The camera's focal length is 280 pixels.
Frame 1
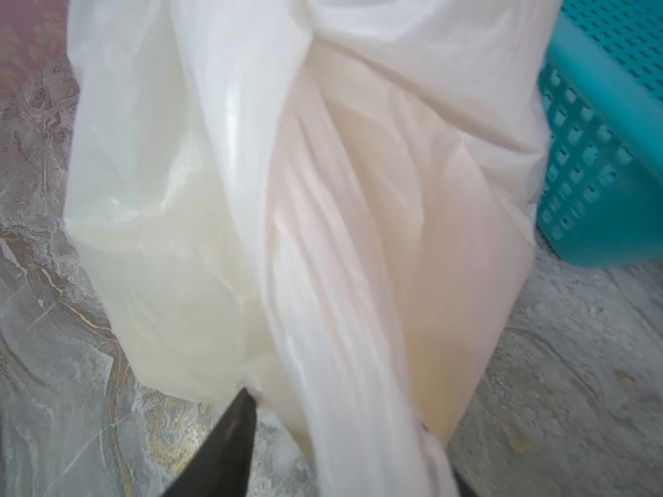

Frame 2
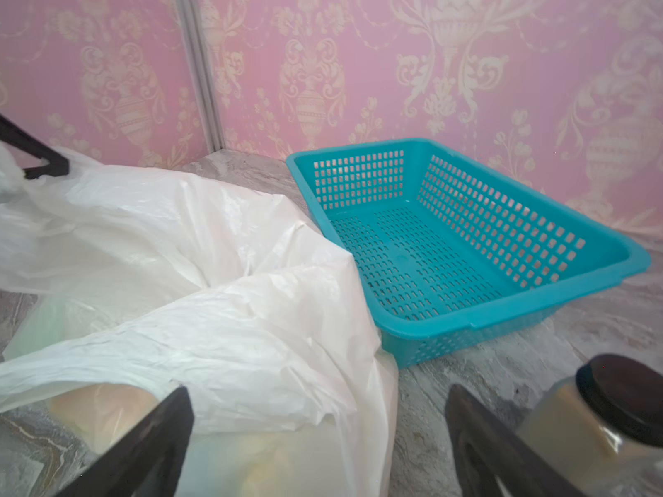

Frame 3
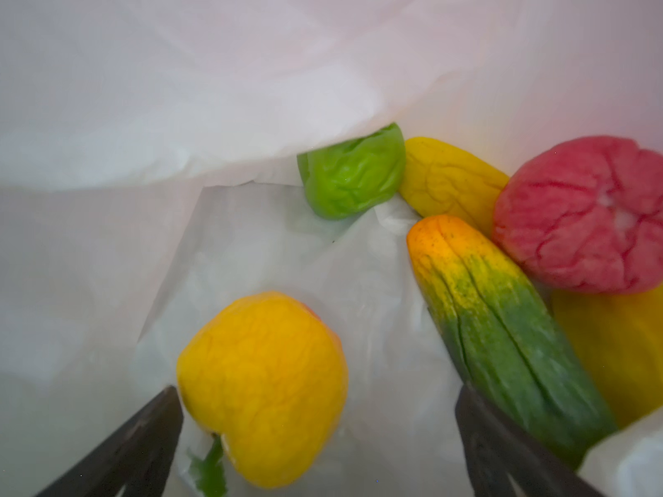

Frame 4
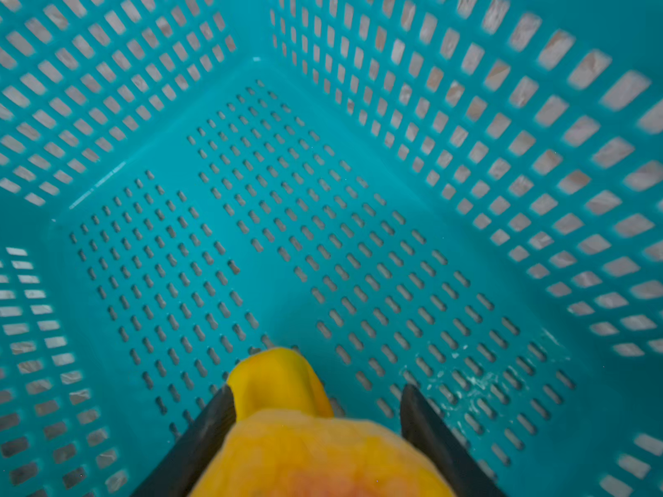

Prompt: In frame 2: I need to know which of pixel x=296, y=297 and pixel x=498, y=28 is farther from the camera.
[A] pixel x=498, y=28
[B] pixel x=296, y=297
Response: [A]

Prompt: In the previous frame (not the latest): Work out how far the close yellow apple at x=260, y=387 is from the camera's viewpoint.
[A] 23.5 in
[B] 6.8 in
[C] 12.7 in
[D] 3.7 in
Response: [D]

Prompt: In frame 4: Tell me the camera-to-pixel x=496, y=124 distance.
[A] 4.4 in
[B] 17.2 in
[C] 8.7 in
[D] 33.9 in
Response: [A]

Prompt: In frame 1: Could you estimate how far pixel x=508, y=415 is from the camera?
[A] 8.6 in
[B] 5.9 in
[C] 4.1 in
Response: [B]

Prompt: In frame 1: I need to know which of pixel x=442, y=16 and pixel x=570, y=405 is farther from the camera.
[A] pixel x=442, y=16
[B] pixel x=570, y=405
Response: [B]

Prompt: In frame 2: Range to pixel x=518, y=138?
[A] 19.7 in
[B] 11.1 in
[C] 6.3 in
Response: [A]

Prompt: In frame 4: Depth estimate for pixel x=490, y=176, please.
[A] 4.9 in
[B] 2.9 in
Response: [A]

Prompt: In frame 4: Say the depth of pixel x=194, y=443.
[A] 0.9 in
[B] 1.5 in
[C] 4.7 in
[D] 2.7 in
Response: [D]

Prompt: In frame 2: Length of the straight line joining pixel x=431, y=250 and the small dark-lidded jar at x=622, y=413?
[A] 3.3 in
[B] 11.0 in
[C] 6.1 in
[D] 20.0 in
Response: [B]

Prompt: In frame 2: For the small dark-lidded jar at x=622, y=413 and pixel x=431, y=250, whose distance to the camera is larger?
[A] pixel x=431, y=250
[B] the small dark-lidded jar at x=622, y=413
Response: [A]

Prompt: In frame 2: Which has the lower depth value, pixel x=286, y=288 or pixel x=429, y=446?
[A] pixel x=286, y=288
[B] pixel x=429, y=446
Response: [A]

